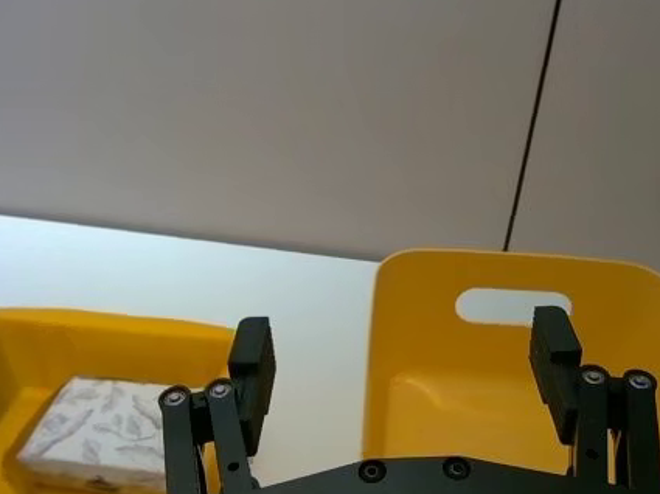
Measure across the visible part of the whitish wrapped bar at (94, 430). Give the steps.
Actual span ≈ 6.2 cm
Edge pixels: (89, 488), (99, 379)
Apparent span = sqrt((99 - 89)^2 + (488 - 379)^2) = 109 px
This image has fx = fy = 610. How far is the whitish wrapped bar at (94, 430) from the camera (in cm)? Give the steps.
Distance from the camera = focal length * actual span / apparent span = 610 * 6.2 / 109 = 34.7 cm
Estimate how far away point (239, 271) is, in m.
0.544
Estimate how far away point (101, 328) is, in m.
0.381
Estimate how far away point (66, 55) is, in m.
0.485
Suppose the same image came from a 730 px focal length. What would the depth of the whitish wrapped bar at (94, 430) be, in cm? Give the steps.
Distance from the camera = focal length * actual span / apparent span = 730 * 6.2 / 109 = 41.5 cm
